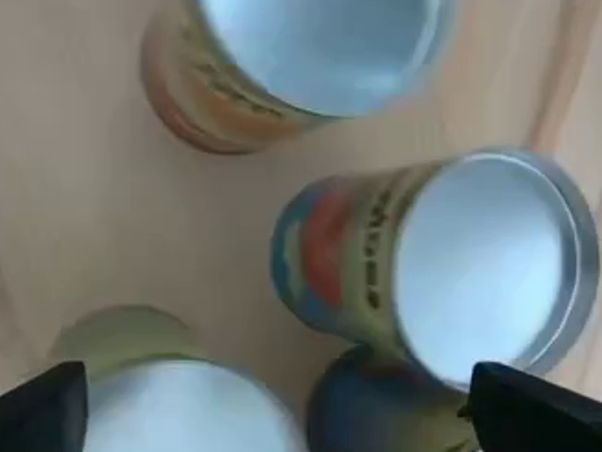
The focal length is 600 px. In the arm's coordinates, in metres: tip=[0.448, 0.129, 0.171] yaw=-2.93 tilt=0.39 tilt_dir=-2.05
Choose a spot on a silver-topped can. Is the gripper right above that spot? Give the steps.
Silver-topped can: at (434, 258)
Spot straight below the gripper: (174, 305)
Error right in the picture: about 0.056 m
Error up in the picture: about 0.021 m
Picture right, in the arm's axes = (cos(yaw), sin(yaw)) = (cos(-2.93), sin(-2.93)) = (-0.978, -0.210)
Picture up, in the arm's axes = (-sin(yaw), cos(yaw)) = (0.210, -0.978)
Move = error right * picture right + error up * picture up = 0.056 * (-0.978, -0.210) + 0.021 * (0.210, -0.978) = (-0.050, -0.032) m
New position = tip + move = (0.448, 0.129) + (-0.050, -0.032) = (0.398, 0.097) m
Distance to move = sqrt((-0.050)^2 + (-0.032)^2) = 0.059 m
Lined up (within 0.02 m)? 0.059 >= 0.02, so no
